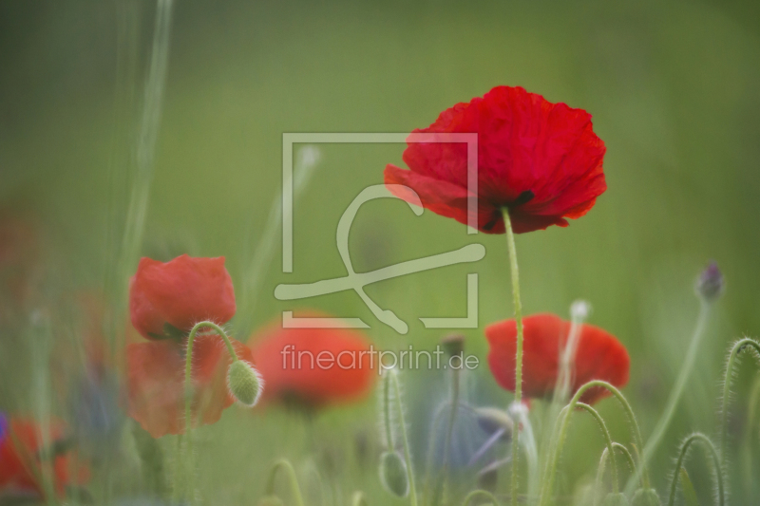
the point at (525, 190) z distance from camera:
33.2 cm
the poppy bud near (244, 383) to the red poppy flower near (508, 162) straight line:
11.9 cm
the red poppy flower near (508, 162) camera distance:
32.8 cm
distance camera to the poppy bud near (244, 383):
30.1 cm
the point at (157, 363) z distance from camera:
33.8 cm
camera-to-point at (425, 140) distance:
33.5 cm
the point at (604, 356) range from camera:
34.9 cm
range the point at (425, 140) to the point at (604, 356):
10.6 cm
